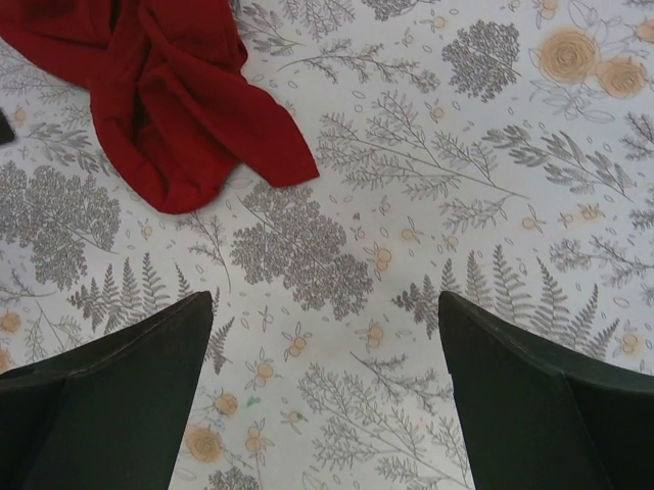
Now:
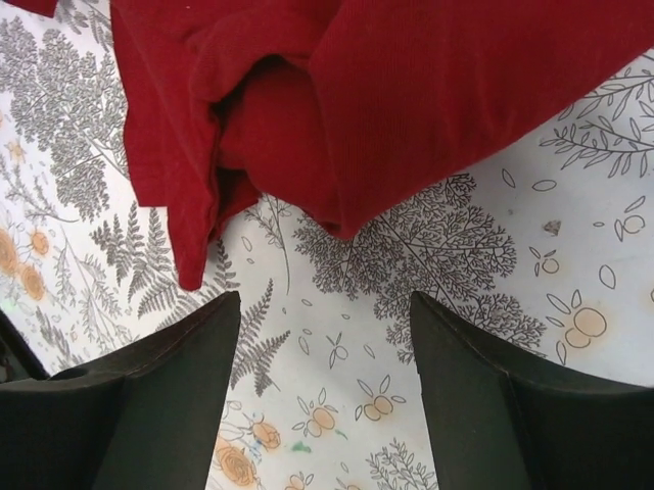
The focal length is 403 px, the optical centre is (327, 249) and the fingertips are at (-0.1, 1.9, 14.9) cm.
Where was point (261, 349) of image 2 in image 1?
[215, 338]
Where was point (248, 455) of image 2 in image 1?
[214, 429]
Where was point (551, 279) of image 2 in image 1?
[363, 240]
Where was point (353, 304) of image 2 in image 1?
[270, 285]
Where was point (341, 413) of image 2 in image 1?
[276, 361]
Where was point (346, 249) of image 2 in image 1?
[262, 254]
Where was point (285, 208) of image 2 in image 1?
[222, 241]
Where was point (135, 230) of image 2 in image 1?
[110, 284]
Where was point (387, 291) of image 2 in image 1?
[288, 271]
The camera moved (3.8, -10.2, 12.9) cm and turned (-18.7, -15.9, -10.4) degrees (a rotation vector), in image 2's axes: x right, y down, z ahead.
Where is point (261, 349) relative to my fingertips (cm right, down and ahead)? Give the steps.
In image 1: (215, 338)
Lens distortion: small
With the camera's turn undone = (215, 338) rotated by (18.7, 15.9, 10.4) degrees = (329, 193)
Disparity in y = 193 - 349 = -156 px
Pixels from centre = 193 - 249 = -56 px
Depth = (focal length × move down - pixels from centre × move ahead) / disparity = (403 × (-10.2) - (-56) × 12.9) / (-156) = (-4110.6 - (-722.4)) / (-156) = -3388.2 / (-156) = 21.7 cm
Right of the camera = (x - centre x) × depth / focal length = (261 - 327) × 21.7 / 403 = -3.6 cm
Down from the camera = (y - centre y) × depth / focal length = (349 - 249) × 21.7 / 403 = 5.4 cm
Offset = (right, down, depth) - fingertips = (-3.6, 5.4, 21.7) - (-0.1, 1.9, 14.9) = (-3.5, 3.5, 6.8) cm
Between the fingers? no
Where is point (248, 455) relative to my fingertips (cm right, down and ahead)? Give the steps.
In image 1: (214, 429)
Lens distortion: small
With the camera's turn undone = (214, 429) rotated by (18.7, 15.9, 10.4) degrees = (317, 272)
Disparity in y = 272 - 455 = -183 px
Pixels from centre = 272 - 249 = 23 px
Depth = (focal length × move down - pixels from centre × move ahead) / disparity = (403 × (-10.2) - 23 × 12.9) / (-183) = (-4110.6 - 296.7) / (-183) = -4407.3 / (-183) = 24.1 cm
Right of the camera ≈ -4.7 cm
Down from the camera ≈ 12.5 cm
Offset = (right, down, depth) - fingertips = (-4.7, 12.5, 24.1) - (-0.1, 1.9, 14.9) = (-4.6, 10.6, 9.2) cm
Between the fingers? no
